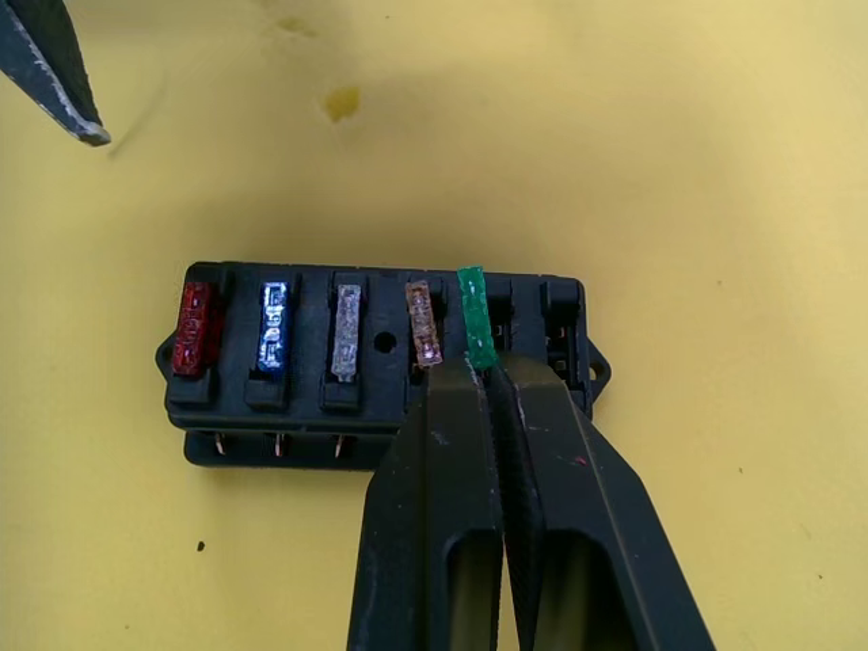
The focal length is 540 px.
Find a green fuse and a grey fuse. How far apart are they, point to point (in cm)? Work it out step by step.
Green fuse: at (472, 315), depth ~ 10.4 cm
Grey fuse: at (345, 330), depth ~ 11.5 cm
Difference across the image ~ 2.6 cm
Depth difference = 11.5 - 10.4 = 1.1 cm
Straight-line distance = sqrt(difference across the image**2 + depth difference**2) = sqrt(2.6**2 + 1.1**2) = 2.8 cm
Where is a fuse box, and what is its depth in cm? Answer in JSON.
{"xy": [381, 357], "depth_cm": 11.6}
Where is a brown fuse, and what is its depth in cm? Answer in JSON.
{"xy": [422, 323], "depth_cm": 11.1}
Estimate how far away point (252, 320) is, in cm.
11.8
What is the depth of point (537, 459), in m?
0.066
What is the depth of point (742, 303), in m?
0.147
